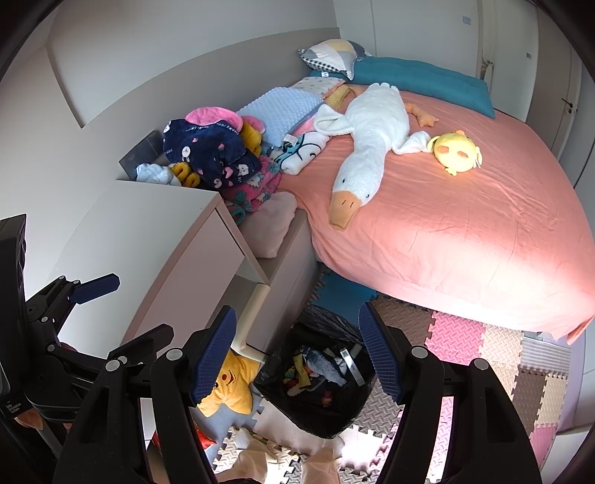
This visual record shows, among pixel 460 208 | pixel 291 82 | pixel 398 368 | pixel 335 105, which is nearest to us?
pixel 398 368

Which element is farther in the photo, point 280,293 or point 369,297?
point 369,297

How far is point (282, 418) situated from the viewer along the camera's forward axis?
2.403 ft

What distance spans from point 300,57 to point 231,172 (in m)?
1.310

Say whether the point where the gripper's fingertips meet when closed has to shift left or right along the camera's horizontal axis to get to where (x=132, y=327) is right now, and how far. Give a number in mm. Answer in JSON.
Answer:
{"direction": "left", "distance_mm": 229}

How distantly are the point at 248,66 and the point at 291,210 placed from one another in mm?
841

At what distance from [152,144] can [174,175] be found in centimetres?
24.6

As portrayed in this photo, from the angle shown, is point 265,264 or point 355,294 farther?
point 355,294

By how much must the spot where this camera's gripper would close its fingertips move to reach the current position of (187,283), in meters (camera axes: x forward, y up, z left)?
(0.208, -0.016, 0.178)

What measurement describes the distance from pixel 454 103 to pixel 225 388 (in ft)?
6.899

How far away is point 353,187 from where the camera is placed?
59.7 cm

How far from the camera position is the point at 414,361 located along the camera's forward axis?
2.77 inches

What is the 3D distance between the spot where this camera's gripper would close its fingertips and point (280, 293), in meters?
0.581

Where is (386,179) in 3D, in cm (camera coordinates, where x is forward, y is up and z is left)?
(68.8, 23.5, -29.6)

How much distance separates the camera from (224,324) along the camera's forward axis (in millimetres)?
99

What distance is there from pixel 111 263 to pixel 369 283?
853mm

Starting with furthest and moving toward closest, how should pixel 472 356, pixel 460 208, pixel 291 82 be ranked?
pixel 291 82, pixel 472 356, pixel 460 208

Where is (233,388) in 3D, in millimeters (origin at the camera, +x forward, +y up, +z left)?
(761, -544, 253)

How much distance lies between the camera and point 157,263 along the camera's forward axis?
0.951 feet

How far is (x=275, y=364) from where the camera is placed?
2.273 ft

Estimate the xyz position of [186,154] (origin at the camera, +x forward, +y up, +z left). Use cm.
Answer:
(54.7, 26.9, 31.1)

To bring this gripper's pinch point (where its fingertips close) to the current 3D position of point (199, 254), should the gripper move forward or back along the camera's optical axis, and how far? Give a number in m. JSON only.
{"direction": "forward", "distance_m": 0.220}

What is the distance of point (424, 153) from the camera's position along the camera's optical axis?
0.760 metres

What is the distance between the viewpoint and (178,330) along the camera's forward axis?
334mm

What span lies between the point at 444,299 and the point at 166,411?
93.3 centimetres

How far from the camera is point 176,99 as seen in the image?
0.612 meters

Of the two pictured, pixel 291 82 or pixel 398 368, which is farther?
pixel 291 82
